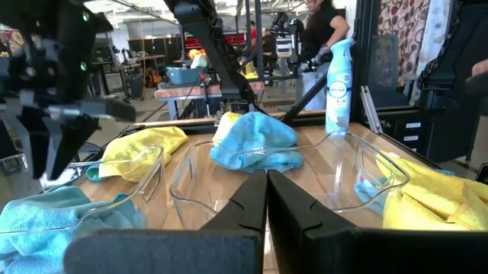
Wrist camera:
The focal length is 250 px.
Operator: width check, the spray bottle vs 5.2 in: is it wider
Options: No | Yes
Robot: No
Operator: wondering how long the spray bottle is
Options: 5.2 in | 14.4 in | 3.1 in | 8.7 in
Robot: 8.7 in
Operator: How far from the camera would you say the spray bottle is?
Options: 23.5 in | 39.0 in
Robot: 23.5 in
